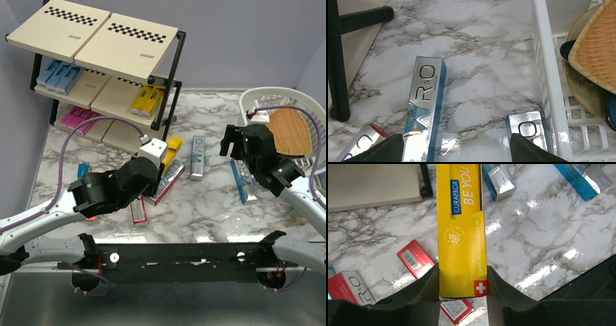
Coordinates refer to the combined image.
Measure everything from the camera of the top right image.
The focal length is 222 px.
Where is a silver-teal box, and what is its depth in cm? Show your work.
Pixel: (424, 114)
Opposite edges: (407, 111), (440, 116)
Apparent size = √((440 − 407)² + (116 − 111)²) = 33 px
Real size ≈ 5.3 cm
Depth = focal length × real size / apparent size = 222 × 5.3 / 33 = 35.7 cm
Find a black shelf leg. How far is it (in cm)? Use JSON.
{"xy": [330, 47], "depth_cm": 32.0}
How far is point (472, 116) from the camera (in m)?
0.379
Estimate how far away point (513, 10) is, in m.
0.416
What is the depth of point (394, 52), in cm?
42.8
